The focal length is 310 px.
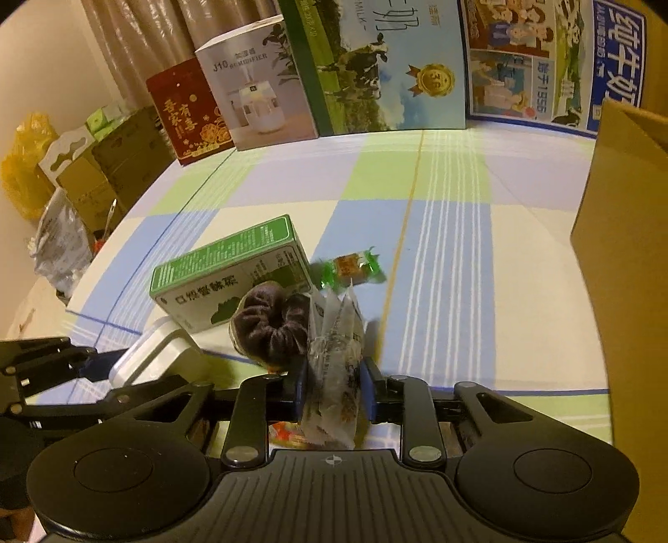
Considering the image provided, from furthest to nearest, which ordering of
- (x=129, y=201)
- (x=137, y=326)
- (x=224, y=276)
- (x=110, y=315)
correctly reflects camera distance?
(x=129, y=201) > (x=110, y=315) > (x=137, y=326) > (x=224, y=276)

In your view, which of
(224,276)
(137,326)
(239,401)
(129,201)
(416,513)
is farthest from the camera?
(129,201)

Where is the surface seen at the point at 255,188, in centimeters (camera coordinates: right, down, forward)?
(-9.3, -12.1, 35.8)

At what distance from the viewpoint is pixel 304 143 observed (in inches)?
15.93

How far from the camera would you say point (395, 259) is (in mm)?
242

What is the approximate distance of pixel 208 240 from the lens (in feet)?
1.03

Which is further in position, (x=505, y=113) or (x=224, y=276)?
(x=505, y=113)

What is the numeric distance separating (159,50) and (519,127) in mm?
1616

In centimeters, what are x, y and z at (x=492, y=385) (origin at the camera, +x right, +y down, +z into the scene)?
(9.7, 5.9, 16.5)

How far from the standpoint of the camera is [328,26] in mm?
269

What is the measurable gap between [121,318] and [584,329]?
0.42m

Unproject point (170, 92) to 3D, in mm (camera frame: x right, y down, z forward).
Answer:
(-249, -303, 364)

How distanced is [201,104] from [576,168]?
1.722ft

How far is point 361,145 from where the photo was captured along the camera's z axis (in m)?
0.37

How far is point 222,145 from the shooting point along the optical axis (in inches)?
17.87

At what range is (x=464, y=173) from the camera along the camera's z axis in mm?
290

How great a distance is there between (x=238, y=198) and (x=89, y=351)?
254 millimetres

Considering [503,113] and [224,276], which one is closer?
[224,276]

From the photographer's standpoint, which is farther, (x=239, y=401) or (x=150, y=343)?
(x=150, y=343)

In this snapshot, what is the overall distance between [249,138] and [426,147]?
258mm

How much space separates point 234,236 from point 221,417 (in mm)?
153

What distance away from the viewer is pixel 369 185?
309 mm

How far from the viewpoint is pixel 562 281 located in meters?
0.19
